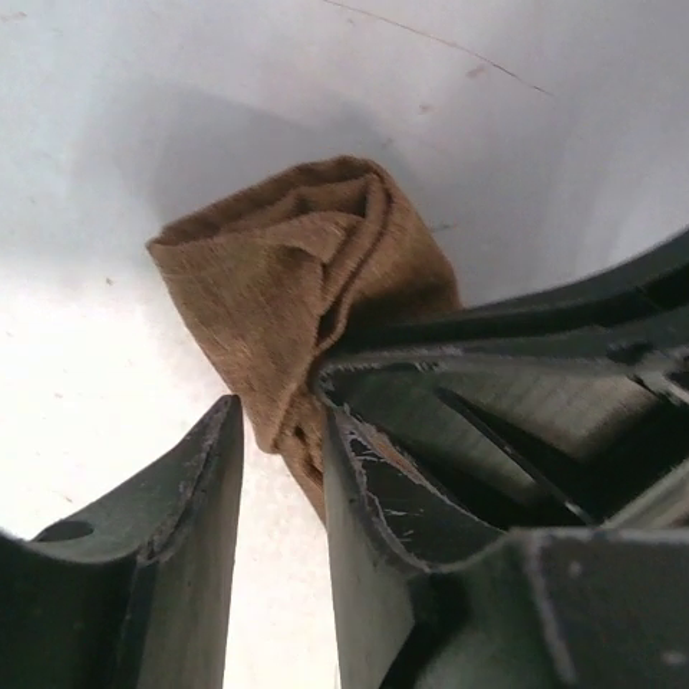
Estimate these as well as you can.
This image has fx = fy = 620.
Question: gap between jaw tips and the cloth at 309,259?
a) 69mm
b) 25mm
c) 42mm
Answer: c)

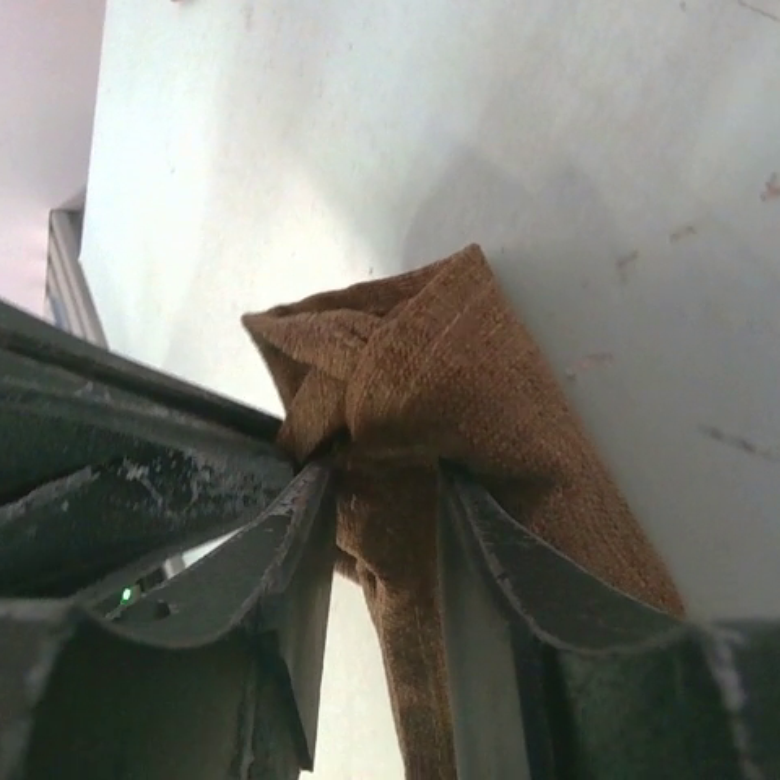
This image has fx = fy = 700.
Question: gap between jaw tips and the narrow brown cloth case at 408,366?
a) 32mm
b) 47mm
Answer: a)

